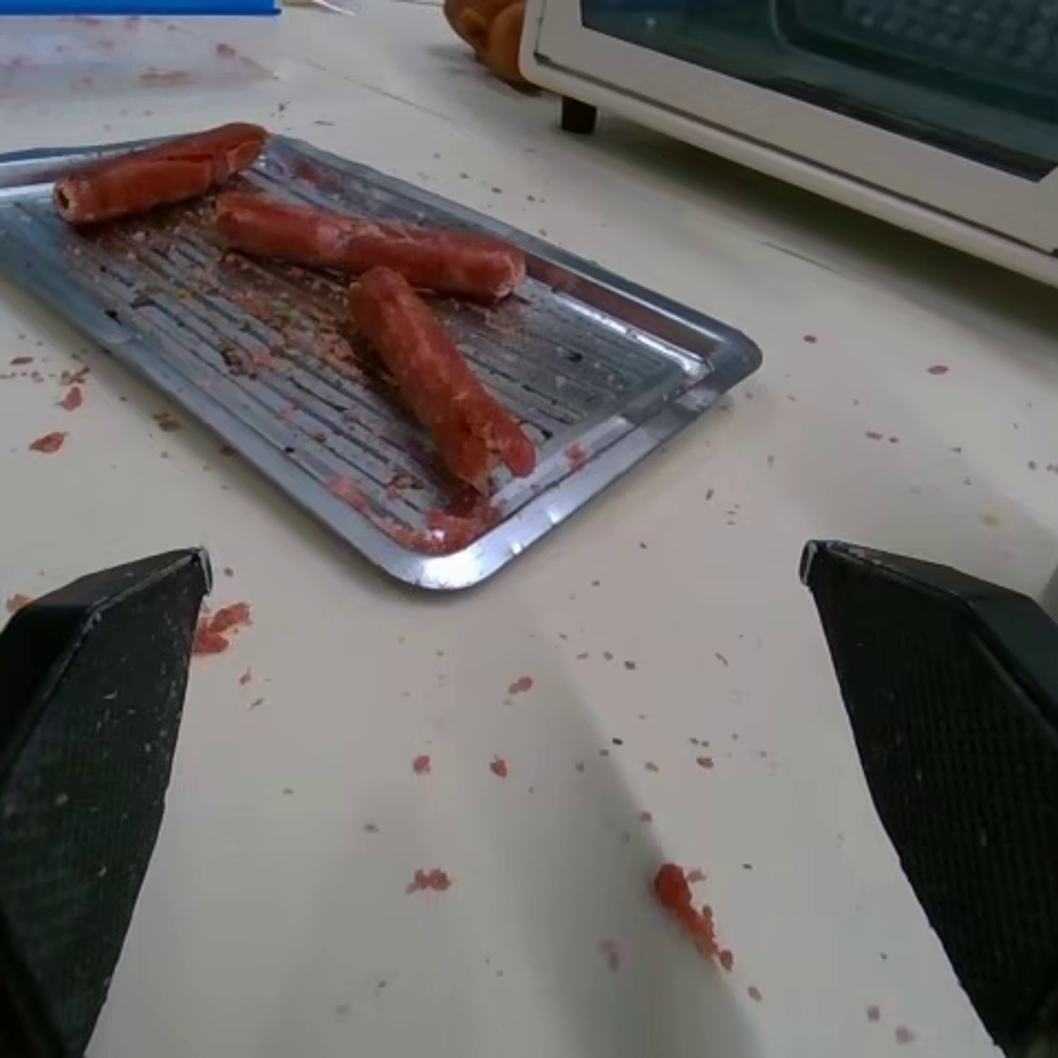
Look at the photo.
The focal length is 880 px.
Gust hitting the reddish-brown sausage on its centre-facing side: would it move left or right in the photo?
left
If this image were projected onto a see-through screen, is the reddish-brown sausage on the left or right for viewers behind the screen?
right
